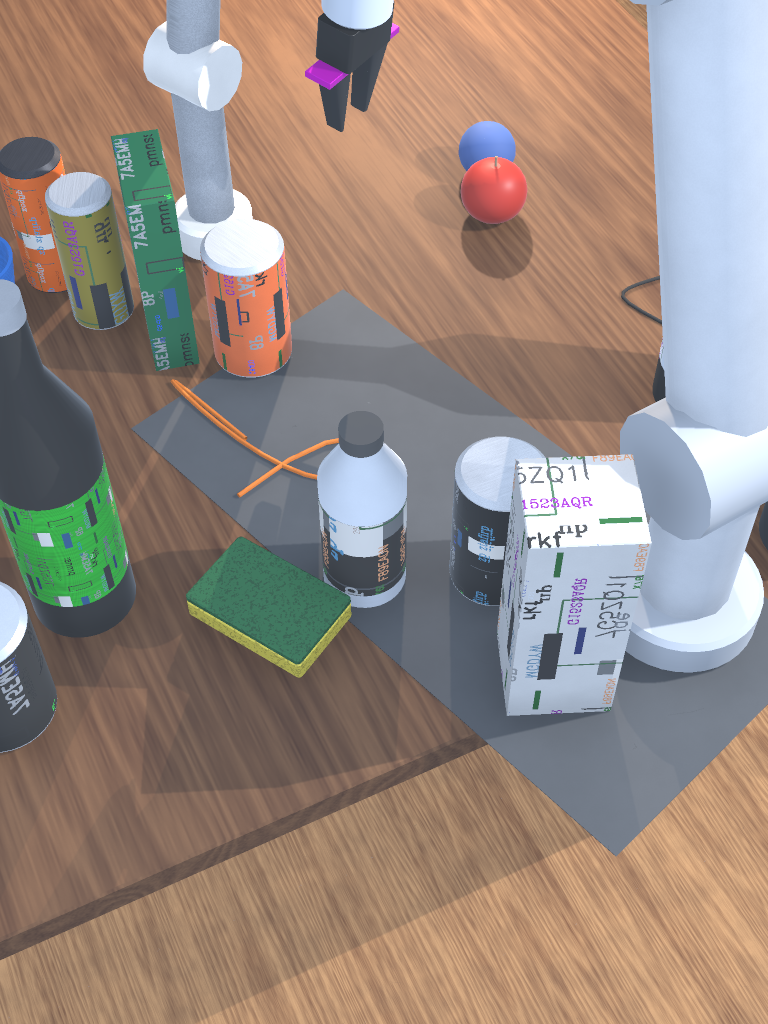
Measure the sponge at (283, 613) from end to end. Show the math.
Physical size: about 10.5 cm
Opposite edges: (209, 569), (330, 641)
Apparent size = sqrt((330 - 209)^2 + (641 - 569)^2) = 141 px
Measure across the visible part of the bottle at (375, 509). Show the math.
Physical size: about 6.0 cm
Opposite edges: (319, 509), (406, 509)
Apparent size = 406 - 319 = 87 px
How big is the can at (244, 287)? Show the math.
Physical size: about 13.1 cm
Opposite edges: (239, 219), (252, 376)
Apparent size = sqrt((252 - 239)^2 + (376 - 219)^2) = 158 px
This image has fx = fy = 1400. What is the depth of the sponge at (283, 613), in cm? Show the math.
Depth = focal length * physical size / apparent size = 1400 * 10.5 / 141 = 104.3 cm
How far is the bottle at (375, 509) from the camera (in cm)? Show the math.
Depth = focal length * physical size / apparent size = 1400 * 6.0 / 87 = 96.6 cm
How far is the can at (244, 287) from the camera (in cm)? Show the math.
Depth = focal length * physical size / apparent size = 1400 * 13.1 / 158 = 116.1 cm
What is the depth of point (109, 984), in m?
1.577
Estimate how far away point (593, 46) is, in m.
1.466
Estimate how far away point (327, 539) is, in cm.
98.7
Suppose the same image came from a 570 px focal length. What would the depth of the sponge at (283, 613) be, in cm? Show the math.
Depth = focal length * physical size / apparent size = 570 * 10.5 / 141 = 42.4 cm
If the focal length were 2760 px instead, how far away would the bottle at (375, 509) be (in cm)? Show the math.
Depth = focal length * physical size / apparent size = 2760 * 6.0 / 87 = 190.3 cm
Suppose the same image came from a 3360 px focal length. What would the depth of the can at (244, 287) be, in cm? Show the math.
Depth = focal length * physical size / apparent size = 3360 * 13.1 / 158 = 278.6 cm
